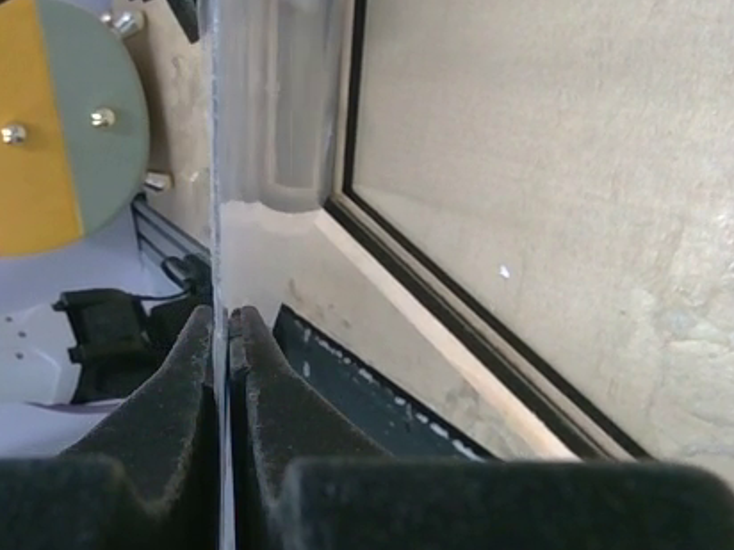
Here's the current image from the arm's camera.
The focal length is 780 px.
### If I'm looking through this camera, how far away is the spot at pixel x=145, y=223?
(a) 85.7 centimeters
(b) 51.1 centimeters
(a)

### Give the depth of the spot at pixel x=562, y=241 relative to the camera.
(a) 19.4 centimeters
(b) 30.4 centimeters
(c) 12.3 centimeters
(b)

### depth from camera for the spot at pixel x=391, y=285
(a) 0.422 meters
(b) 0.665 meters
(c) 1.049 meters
(a)

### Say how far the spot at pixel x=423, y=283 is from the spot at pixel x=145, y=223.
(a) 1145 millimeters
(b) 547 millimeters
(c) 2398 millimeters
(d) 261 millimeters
(b)

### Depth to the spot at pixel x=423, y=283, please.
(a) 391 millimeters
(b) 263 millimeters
(a)

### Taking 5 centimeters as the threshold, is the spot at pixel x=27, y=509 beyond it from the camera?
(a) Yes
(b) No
(b)

